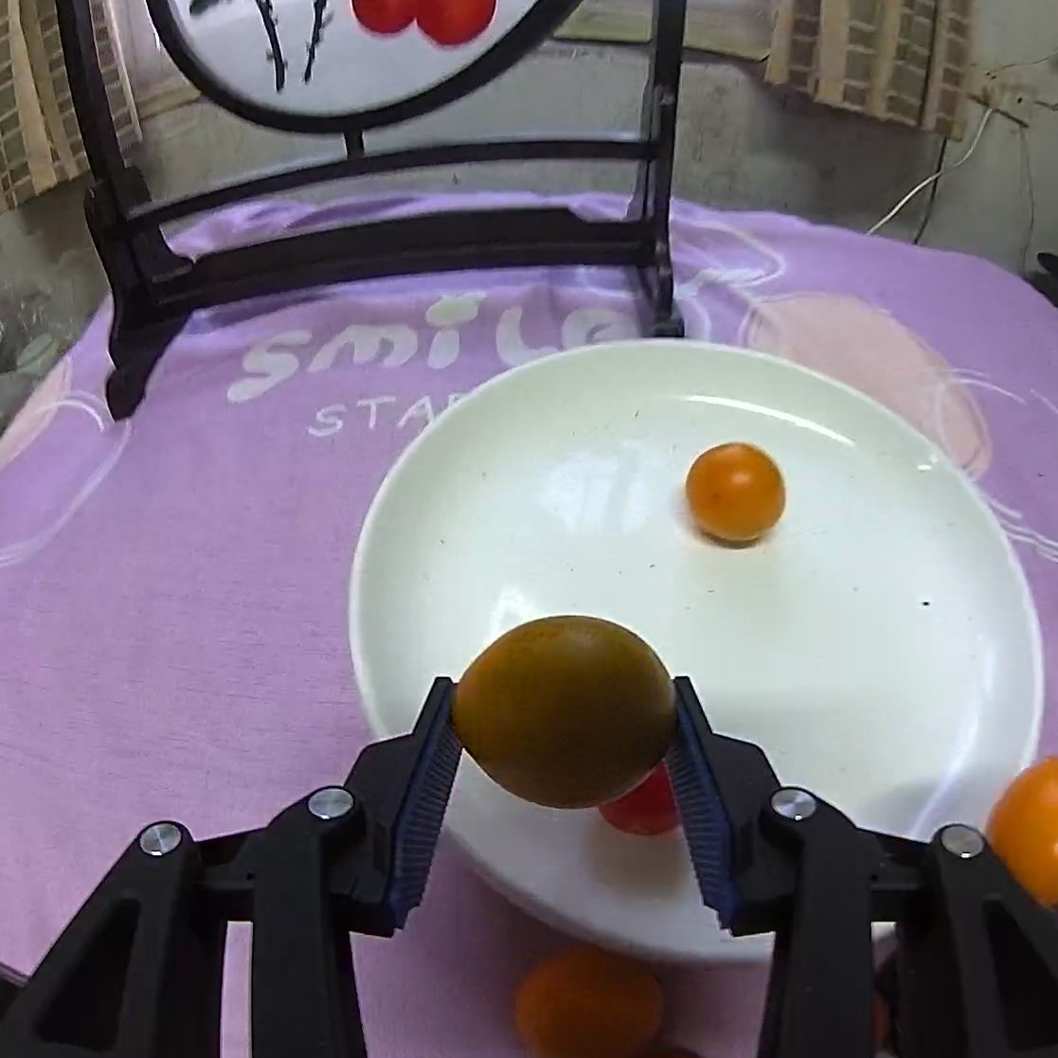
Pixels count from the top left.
(1) Taking the top-left corner as the origin, which would have the maximum y pixel coordinate, the yellow-green fruit at (565, 707) or the small orange at (586, 1006)?
Solution: the small orange
(2) With a gradient filter shading the lower part of the frame, which of the small orange at (586, 1006) or the red tomato at (650, 810) receives heavier shading?
Solution: the small orange
(3) If the camera may only move in a straight line, which of the yellow-green fruit at (565, 707) or the red tomato at (650, 810) is the longer trip to bump?
Solution: the red tomato
